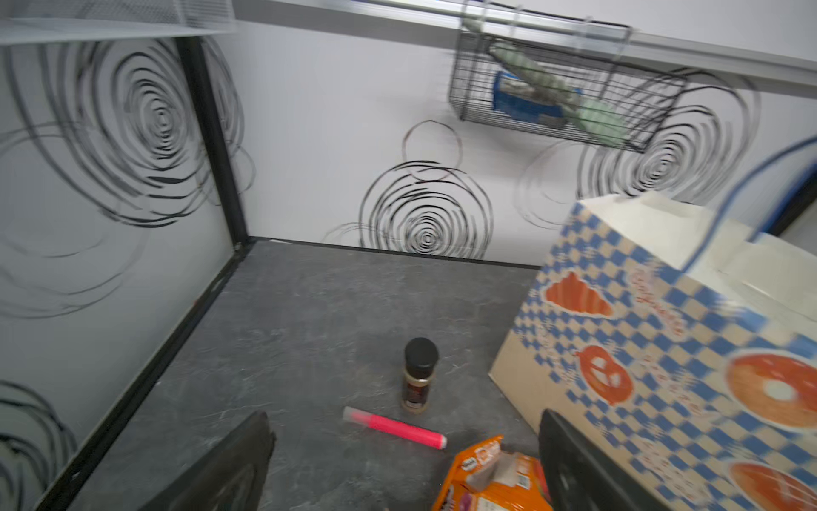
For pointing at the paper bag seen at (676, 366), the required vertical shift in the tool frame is down.
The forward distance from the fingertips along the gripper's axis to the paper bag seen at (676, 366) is 3.9 inches.
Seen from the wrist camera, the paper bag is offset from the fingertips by 8.4 inches to the right.
